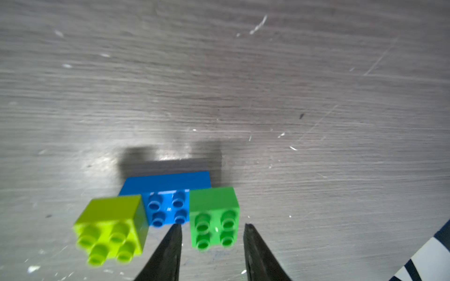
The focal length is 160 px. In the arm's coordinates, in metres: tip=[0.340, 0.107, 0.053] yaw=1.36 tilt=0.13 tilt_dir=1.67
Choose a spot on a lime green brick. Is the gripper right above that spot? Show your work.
Lime green brick: pixel (111, 224)
Where the gripper would land: (218, 227)
Offset right in the picture ≈ -0.061 m
Offset up in the picture ≈ 0.007 m
Picture right, in the arm's axes = (cos(yaw), sin(yaw)) = (cos(1.36), sin(1.36)) = (0.209, 0.978)
Picture up, in the arm's axes = (-sin(yaw), cos(yaw)) = (-0.978, 0.209)
Move = offset right × picture right + offset up × picture up = -0.061 × (0.209, 0.978) + 0.007 × (-0.978, 0.209) = (-0.020, -0.058) m
Goal = tip + move = (0.340, 0.107) + (-0.020, -0.058) = (0.320, 0.049) m
Length of the move = √((-0.020)² + (-0.058)²) = 0.061 m
Lined up (within 0.02 m)? 0.061 ≥ 0.02, so no
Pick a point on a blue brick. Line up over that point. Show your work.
Blue brick: pixel (163, 190)
Where the gripper would land: (218, 227)
Offset right in the picture ≈ -0.036 m
Offset up in the picture ≈ 0.012 m
Picture right, in the arm's axes = (cos(yaw), sin(yaw)) = (cos(1.36), sin(1.36)) = (0.209, 0.978)
Picture up, in the arm's axes = (-sin(yaw), cos(yaw)) = (-0.978, 0.209)
Move = offset right × picture right + offset up × picture up = -0.036 × (0.209, 0.978) + 0.012 × (-0.978, 0.209) = (-0.019, -0.033) m
Goal = tip + move = (0.340, 0.107) + (-0.019, -0.033) = (0.321, 0.074) m
Length of the move = √((-0.019)² + (-0.033)²) = 0.038 m
Lined up before the move (within 0.02 m)? 0.038 ≥ 0.02, so no
